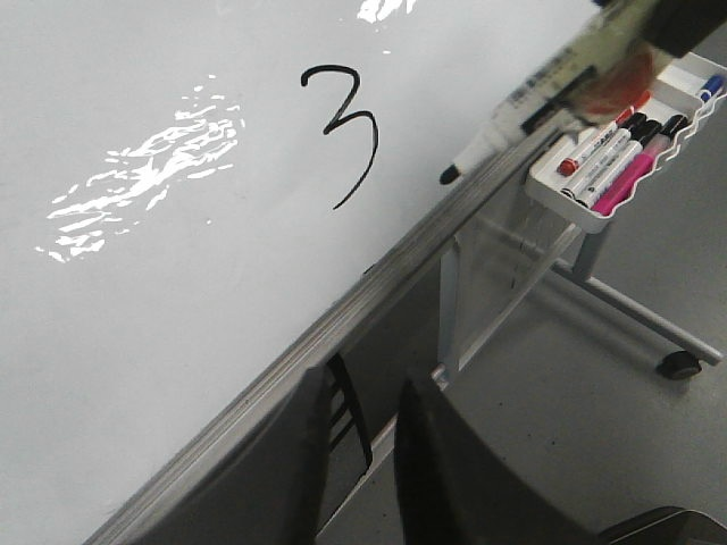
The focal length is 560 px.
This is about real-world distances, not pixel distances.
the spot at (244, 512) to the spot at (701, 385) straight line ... 49 in
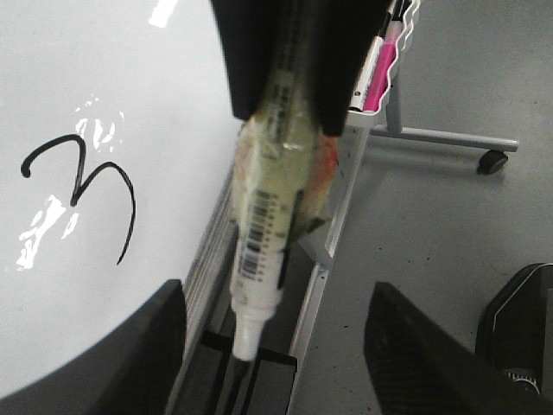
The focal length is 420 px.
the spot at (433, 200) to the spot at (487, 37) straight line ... 21 in
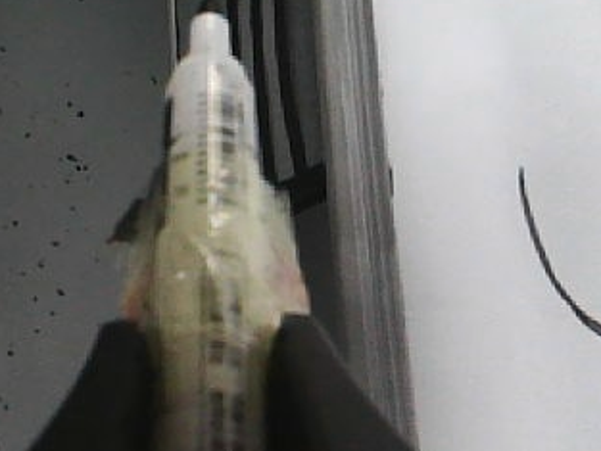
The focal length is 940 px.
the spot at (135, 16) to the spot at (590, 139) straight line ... 37 in
